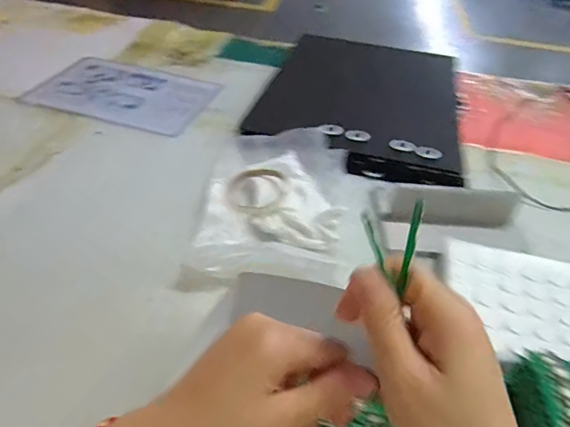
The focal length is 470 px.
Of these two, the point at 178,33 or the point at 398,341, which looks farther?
the point at 178,33

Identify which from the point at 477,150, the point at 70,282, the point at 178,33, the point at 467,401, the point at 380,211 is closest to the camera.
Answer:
the point at 467,401

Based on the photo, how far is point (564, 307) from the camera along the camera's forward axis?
52.4cm

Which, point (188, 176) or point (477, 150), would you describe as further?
point (477, 150)

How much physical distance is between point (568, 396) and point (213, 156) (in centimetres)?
52.3

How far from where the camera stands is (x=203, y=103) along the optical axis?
2.845 feet

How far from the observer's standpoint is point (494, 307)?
515 millimetres

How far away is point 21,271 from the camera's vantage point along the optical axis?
22.58 inches

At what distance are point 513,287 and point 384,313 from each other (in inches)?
14.33

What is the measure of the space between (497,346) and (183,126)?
589 millimetres

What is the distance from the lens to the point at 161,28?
1.08 m

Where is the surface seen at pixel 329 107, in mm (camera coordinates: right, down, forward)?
(89, -212, 938)

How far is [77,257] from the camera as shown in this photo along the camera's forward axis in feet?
2.00

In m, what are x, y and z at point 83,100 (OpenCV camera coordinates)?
(-0.357, -0.200, 0.835)

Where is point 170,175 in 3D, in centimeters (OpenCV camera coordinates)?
(-16.3, -5.4, 67.2)

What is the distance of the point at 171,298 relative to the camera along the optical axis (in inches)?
21.38

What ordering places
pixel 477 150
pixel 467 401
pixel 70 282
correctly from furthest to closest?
1. pixel 477 150
2. pixel 70 282
3. pixel 467 401

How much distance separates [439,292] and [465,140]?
2.333ft

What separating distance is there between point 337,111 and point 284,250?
435 millimetres

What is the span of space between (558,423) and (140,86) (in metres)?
0.83

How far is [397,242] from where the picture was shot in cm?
63.0

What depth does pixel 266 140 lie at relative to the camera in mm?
709

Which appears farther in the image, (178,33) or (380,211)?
(178,33)
